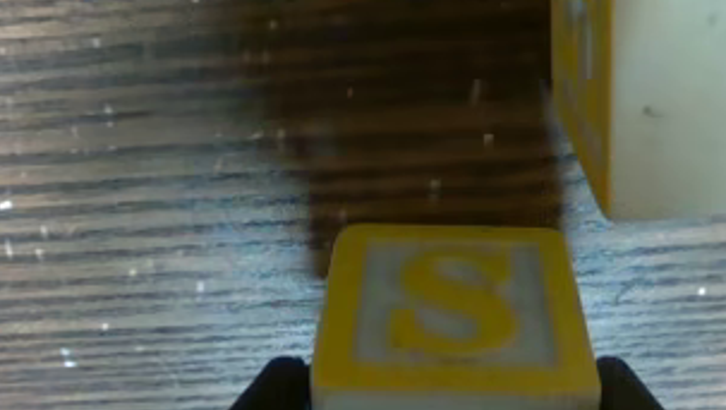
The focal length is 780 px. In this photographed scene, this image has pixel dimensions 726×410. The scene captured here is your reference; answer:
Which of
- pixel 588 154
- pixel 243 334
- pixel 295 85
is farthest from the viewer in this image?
pixel 243 334

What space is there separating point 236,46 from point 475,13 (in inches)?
1.14

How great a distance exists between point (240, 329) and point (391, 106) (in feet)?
0.14

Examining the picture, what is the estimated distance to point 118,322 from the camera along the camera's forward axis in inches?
4.59

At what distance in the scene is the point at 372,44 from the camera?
9.2 centimetres

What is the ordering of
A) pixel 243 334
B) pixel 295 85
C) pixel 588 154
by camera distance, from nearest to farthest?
pixel 588 154 → pixel 295 85 → pixel 243 334

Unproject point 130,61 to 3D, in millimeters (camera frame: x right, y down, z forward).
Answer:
(-28, -18, 95)

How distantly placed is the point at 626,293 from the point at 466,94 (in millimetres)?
39

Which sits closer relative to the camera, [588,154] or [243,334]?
[588,154]

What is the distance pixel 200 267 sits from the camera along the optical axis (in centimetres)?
11.1

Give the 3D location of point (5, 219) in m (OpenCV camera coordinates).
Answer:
(-0.047, 0.002, 0.108)

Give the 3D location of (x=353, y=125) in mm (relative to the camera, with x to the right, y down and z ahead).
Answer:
(-1, -10, 98)

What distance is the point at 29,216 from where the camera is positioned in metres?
0.11

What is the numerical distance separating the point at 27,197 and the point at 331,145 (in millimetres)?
41

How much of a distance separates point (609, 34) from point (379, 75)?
39 millimetres

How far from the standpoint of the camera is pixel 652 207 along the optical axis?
0.221ft

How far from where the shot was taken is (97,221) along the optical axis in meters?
0.11

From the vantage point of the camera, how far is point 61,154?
10.3 centimetres

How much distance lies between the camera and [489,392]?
80mm

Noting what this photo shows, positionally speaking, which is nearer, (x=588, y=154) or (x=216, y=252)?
(x=588, y=154)

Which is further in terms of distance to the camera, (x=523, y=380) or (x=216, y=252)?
(x=216, y=252)

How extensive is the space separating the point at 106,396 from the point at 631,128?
0.304ft

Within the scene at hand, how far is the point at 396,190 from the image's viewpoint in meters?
0.10
